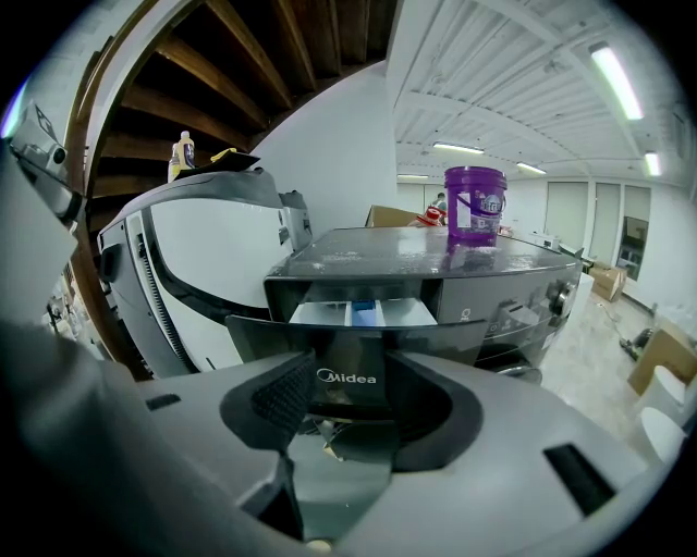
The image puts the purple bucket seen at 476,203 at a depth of 32.3 centimeters.
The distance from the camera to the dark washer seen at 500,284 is 16.3 centimeters.
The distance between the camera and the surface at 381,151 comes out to 138.6 centimeters.
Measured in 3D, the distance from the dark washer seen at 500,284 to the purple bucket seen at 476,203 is 27.0 centimeters.
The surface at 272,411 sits 5.6 centimeters from the camera.
